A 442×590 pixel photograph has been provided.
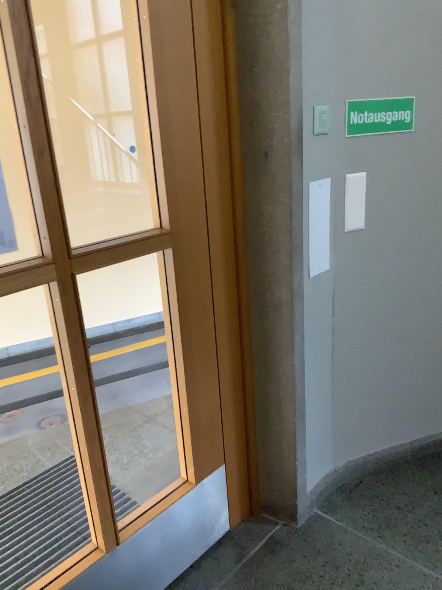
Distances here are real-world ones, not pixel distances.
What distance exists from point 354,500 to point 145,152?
1.60 meters

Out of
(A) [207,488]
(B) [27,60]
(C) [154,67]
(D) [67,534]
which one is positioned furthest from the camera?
(D) [67,534]

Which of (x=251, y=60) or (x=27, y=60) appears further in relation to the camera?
(x=251, y=60)

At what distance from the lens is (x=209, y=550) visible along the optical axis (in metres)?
1.84

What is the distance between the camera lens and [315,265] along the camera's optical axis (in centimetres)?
177

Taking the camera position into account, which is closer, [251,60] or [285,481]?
[251,60]

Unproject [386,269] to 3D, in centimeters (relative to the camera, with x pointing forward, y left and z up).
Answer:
(196, -66, 8)

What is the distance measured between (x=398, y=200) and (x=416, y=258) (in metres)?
0.27

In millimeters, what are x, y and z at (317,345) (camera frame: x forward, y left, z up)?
(1884, -375, -219)

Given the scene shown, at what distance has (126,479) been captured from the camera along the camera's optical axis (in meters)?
2.19

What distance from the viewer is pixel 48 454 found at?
8.05 feet

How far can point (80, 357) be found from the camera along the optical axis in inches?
50.9

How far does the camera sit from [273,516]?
195cm

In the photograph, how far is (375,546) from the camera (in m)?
1.79

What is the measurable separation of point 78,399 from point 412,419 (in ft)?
5.24

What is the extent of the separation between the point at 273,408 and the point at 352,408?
0.47m

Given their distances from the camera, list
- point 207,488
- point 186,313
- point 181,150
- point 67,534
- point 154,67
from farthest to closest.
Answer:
point 67,534 > point 207,488 > point 186,313 > point 181,150 > point 154,67

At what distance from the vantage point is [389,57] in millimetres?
1697

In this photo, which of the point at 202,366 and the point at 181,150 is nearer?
the point at 181,150

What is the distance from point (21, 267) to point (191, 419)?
0.80 m

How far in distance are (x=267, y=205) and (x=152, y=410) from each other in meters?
1.60

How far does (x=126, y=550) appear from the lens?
4.98 ft

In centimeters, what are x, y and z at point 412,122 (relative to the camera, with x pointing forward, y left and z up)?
(180, -70, 61)
